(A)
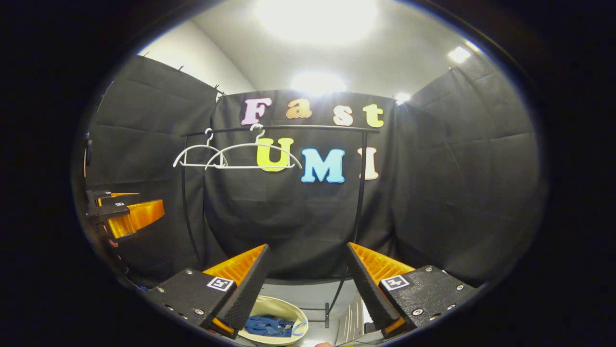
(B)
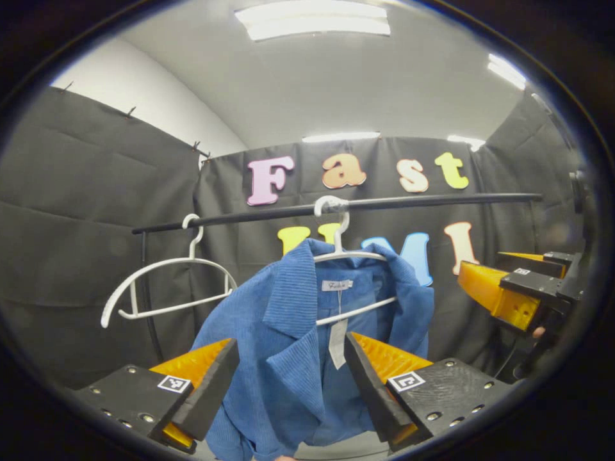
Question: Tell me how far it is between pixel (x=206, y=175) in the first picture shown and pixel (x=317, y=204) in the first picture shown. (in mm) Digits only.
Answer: 988

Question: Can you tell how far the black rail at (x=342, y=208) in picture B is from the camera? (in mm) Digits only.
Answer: 318

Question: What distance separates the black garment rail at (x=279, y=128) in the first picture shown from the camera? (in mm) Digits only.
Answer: 549

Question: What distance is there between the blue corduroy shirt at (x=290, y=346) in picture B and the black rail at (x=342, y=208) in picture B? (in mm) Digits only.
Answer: 235

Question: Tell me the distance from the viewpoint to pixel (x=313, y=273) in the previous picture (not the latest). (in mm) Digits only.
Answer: 1059

